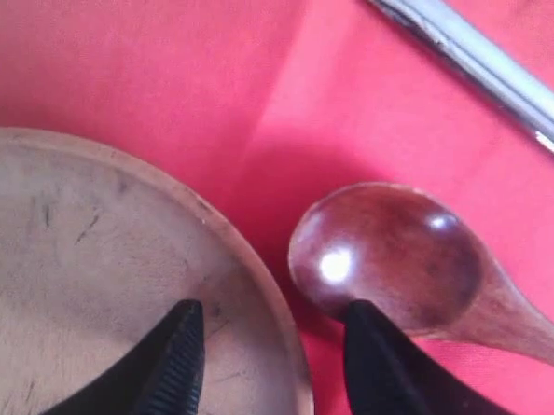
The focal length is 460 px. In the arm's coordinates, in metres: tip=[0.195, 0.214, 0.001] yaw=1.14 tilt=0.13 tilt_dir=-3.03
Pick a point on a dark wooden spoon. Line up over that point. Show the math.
Dark wooden spoon: pixel (379, 242)
Where the gripper would land: (279, 325)
Error right in the image: about 0.025 m
Error up in the image: about 0.025 m
Image right, in the arm's axes = (cos(yaw), sin(yaw)) = (cos(1.14), sin(1.14)) = (0.418, 0.909)
Image up, in the arm's axes = (-sin(yaw), cos(yaw)) = (-0.909, 0.418)
Move = error right * image right + error up * image up = 0.025 * (0.418, 0.909) + 0.025 * (-0.909, 0.418) = (-0.012, 0.033) m
New position = tip + move = (0.195, 0.214) + (-0.012, 0.033) = (0.183, 0.247) m
Length of the move = sqrt((-0.012)^2 + 0.033^2) = 0.035 m
Lined up to begin with (within 0.02 m)? 0.035 >= 0.02, so no
